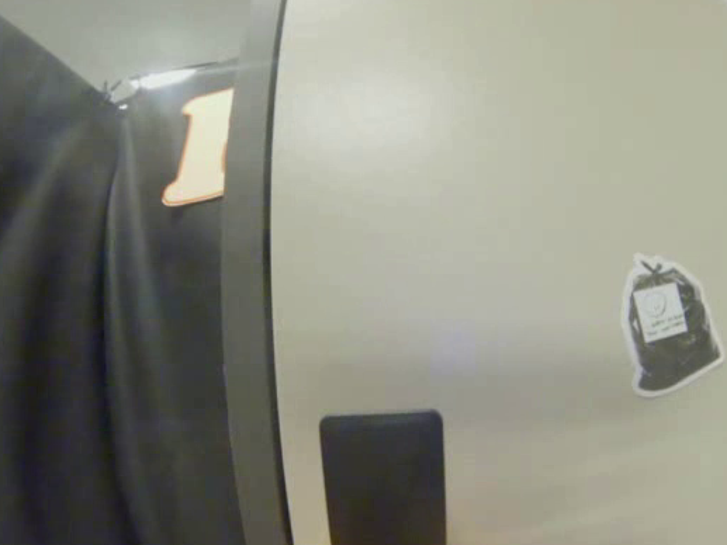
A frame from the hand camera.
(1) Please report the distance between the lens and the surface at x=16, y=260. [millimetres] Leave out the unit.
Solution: 646
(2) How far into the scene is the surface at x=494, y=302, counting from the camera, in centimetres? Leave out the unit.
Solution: 14
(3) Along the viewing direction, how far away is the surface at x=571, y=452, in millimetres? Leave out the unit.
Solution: 127
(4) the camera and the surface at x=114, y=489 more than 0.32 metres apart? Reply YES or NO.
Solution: YES.
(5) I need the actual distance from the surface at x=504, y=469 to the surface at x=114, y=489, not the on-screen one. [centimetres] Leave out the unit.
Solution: 80
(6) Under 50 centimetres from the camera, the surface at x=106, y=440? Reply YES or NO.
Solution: NO.
